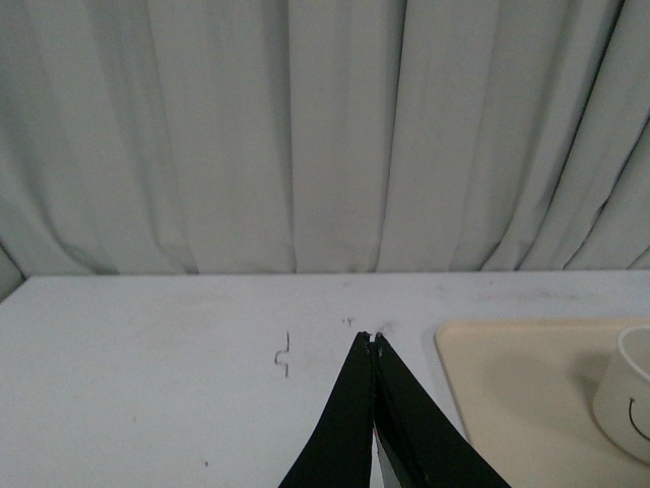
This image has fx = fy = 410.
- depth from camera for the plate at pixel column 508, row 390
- Its depth is about 41.8 cm.
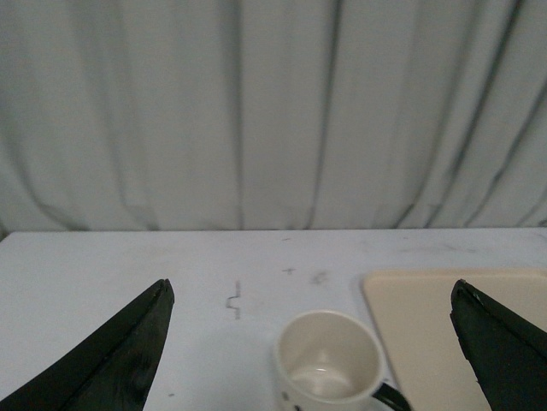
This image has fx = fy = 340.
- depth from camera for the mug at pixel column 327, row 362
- Its depth is about 37.5 cm.
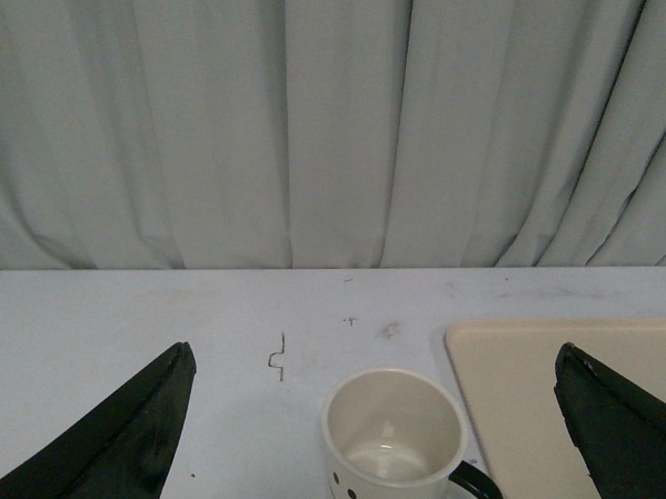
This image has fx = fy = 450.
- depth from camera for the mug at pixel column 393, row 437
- Its depth is about 37.5 cm.
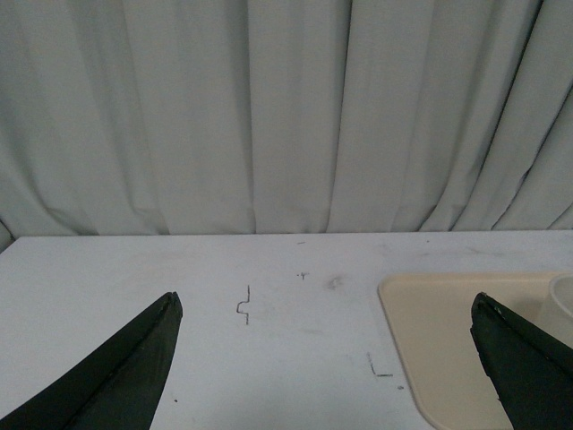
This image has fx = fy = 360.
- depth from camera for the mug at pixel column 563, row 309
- Its depth is about 32.6 cm.
